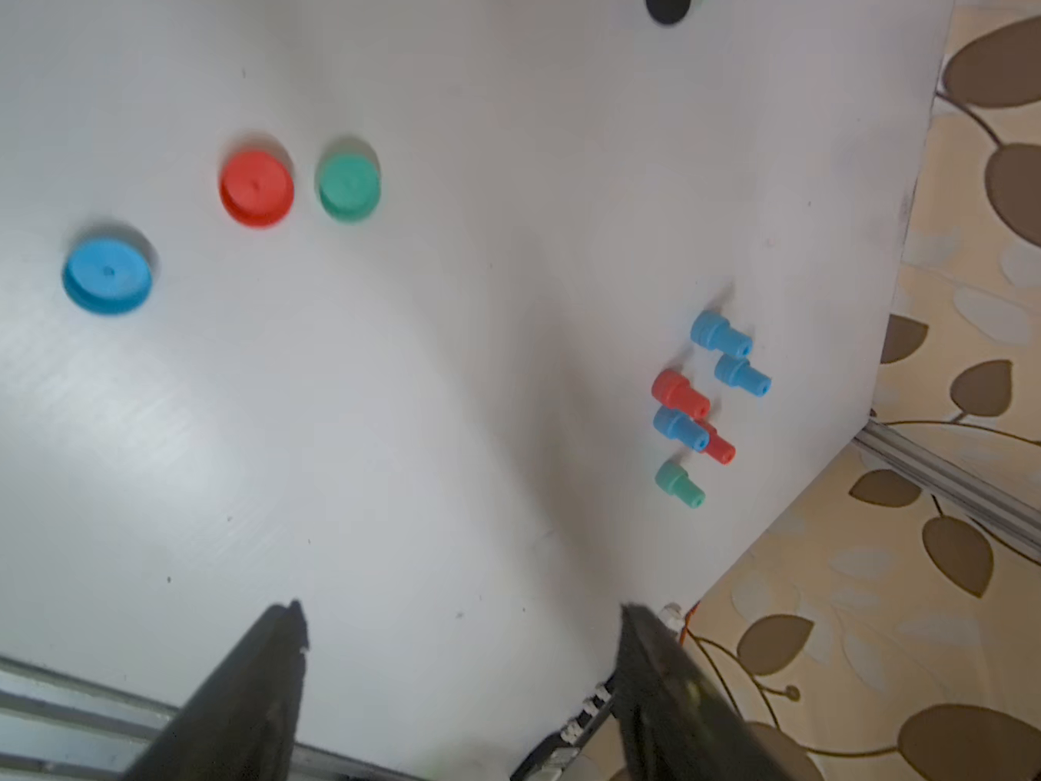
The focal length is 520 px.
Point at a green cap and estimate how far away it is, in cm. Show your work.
Location: (349, 185)
Edge pixels: (318, 187), (379, 187)
Span in the image = 379 - 318 = 61 px
Physical span ≈ 2.6 cm
Depth = focal length × physical span / span in the image = 520 × 2.6 / 61 = 22.2 cm
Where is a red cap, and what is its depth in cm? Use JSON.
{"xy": [256, 189], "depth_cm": 19.6}
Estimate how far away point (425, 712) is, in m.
0.449
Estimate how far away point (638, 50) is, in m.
0.265
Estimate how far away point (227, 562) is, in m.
0.268
